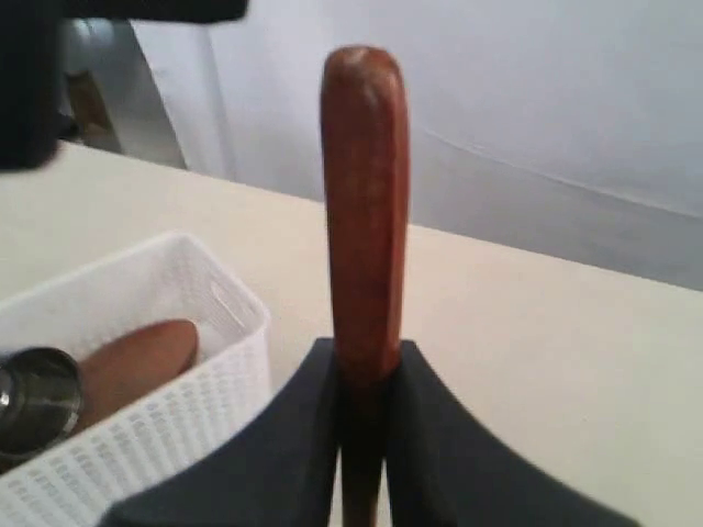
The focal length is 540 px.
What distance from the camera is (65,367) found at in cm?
35.5

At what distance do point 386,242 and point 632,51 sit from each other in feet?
2.19

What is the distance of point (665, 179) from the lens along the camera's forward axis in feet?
2.26

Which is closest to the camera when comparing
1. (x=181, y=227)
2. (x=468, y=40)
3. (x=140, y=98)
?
(x=181, y=227)

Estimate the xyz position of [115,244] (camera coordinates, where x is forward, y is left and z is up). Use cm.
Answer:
(58.7, 25.3, -0.4)

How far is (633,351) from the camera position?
15.87 inches

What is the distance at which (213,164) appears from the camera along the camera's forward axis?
1.18 m

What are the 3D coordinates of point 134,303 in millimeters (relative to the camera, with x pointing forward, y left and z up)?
(425, 169, -49)

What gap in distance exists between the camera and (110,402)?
35.0 cm

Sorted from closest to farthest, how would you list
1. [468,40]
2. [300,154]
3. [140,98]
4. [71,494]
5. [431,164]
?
[71,494]
[468,40]
[431,164]
[300,154]
[140,98]

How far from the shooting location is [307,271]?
20.35 inches

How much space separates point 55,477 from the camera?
0.28 meters

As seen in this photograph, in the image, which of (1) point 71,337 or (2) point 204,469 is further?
(1) point 71,337

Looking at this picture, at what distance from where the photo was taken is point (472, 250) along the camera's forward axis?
517 mm

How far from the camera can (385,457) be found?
114 mm

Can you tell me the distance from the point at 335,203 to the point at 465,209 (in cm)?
84.5

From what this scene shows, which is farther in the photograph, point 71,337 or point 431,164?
point 431,164

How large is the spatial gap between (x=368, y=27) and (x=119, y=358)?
1.998 feet

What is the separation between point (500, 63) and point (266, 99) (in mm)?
452

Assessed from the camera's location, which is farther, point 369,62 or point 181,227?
point 181,227

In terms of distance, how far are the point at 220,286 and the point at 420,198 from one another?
0.59m

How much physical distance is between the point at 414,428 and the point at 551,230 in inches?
31.64

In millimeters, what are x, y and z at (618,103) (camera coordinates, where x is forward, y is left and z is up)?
(666, -327, 167)
